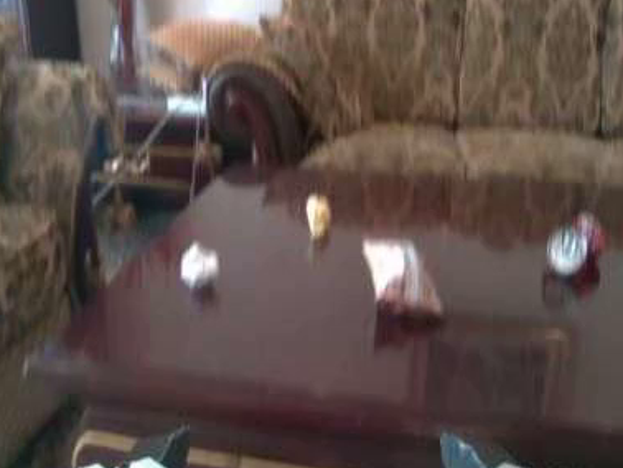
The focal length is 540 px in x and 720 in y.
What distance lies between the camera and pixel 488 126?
7.061ft

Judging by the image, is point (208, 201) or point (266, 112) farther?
point (266, 112)

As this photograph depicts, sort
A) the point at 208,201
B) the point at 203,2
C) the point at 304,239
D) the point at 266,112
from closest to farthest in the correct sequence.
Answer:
the point at 304,239 < the point at 208,201 < the point at 266,112 < the point at 203,2

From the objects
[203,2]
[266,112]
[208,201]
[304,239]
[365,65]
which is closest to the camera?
[304,239]

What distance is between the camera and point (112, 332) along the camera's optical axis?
63.6 centimetres

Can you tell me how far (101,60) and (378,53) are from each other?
146.3 centimetres

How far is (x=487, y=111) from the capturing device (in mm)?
2152

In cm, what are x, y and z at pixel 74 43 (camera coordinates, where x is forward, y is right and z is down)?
(272.5, -121.8, -73.4)

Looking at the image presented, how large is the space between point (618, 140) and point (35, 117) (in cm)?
198.4

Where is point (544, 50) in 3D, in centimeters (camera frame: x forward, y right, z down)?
(211.0, 89.4, -52.8)

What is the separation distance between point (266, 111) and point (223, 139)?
0.585 ft

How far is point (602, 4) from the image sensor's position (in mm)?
2085

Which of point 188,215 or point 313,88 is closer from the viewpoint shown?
point 188,215

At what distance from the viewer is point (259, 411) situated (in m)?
0.558

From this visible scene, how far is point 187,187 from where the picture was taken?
1938 millimetres

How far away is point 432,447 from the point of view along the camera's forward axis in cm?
54.1

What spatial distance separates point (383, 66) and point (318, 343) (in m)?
1.700

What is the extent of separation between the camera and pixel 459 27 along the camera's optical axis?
2.178 metres

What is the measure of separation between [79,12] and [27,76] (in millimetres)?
1582

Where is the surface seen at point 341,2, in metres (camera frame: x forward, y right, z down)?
(2.210, 0.122, -0.704)

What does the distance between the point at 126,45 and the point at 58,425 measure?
5.148ft

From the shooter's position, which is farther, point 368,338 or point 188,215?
point 188,215

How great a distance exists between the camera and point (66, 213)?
1.295 metres
